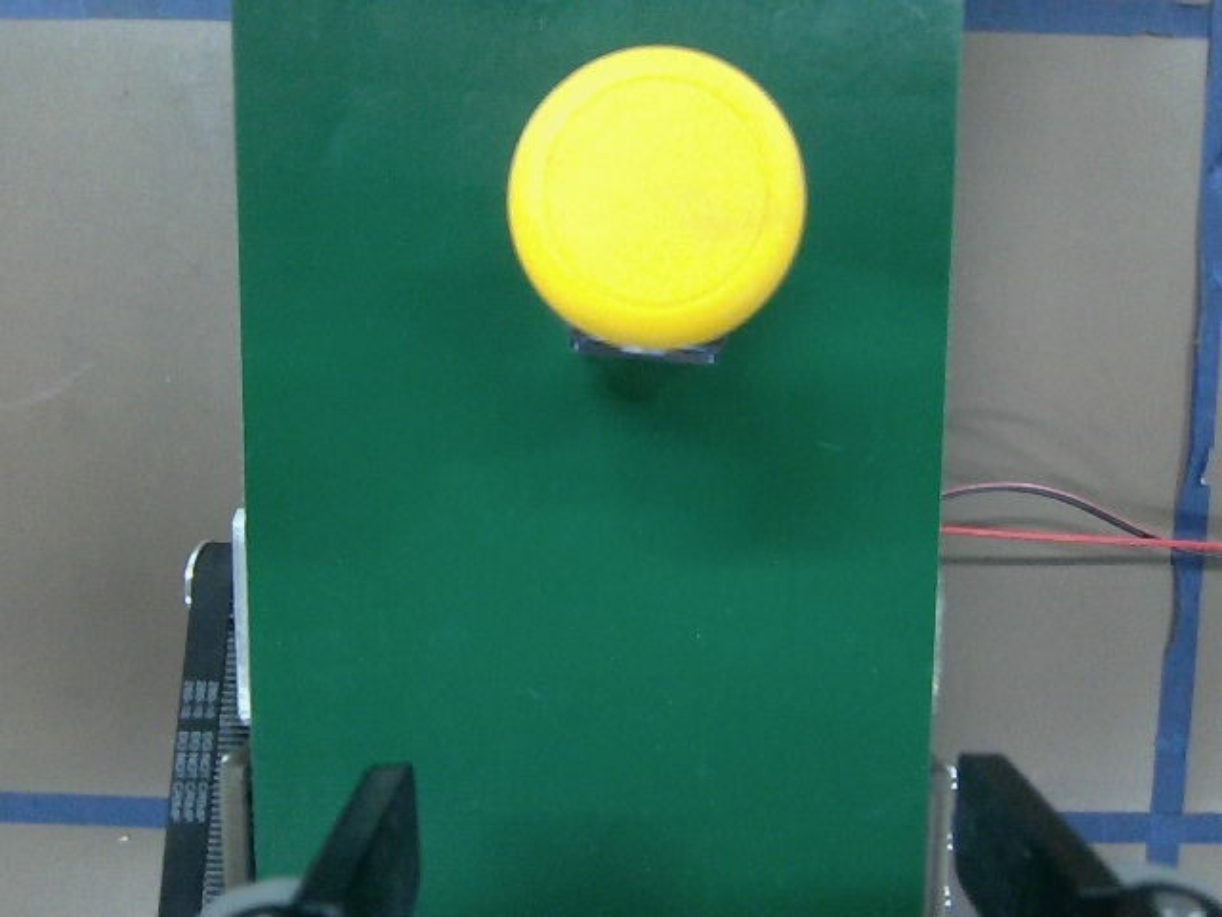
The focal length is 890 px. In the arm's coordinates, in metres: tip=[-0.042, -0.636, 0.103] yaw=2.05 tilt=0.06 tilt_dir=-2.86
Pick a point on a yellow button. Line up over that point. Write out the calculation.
Yellow button: at (657, 195)
Going straight down, the gripper lands at: (668, 718)
Offset right in the picture: about -0.004 m
Offset up in the picture: about 0.097 m
Picture right, in the arm's axes = (cos(yaw), sin(yaw)) = (cos(2.05), sin(2.05)) = (-0.461, 0.887)
Picture up, in the arm's axes = (-sin(yaw), cos(yaw)) = (-0.887, -0.461)
Move = offset right * picture right + offset up * picture up = -0.004 * (-0.461, 0.887) + 0.097 * (-0.887, -0.461) = (-0.084, -0.048) m
New position = tip + move = (-0.042, -0.636) + (-0.084, -0.048) = (-0.126, -0.684) m
Length of the move = sqrt((-0.084)^2 + (-0.048)^2) = 0.097 m
Lined up before the move (within 0.02 m)? 0.097 >= 0.02, so no
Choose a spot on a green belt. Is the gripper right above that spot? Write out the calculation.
Green belt: at (575, 633)
Going straight down, the gripper lands at: (668, 718)
Offset right in the picture: about -0.020 m
Offset up in the picture: about 0.018 m
Picture right, in the arm's axes = (cos(yaw), sin(yaw)) = (cos(2.05), sin(2.05)) = (-0.461, 0.887)
Picture up, in the arm's axes = (-sin(yaw), cos(yaw)) = (-0.887, -0.461)
Move = offset right * picture right + offset up * picture up = -0.020 * (-0.461, 0.887) + 0.018 * (-0.887, -0.461) = (-0.007, -0.026) m
New position = tip + move = (-0.042, -0.636) + (-0.007, -0.026) = (-0.049, -0.662) m
Length of the move = sqrt((-0.007)^2 + (-0.026)^2) = 0.027 m
Lined up (within 0.02 m)? 0.027 >= 0.02, so no
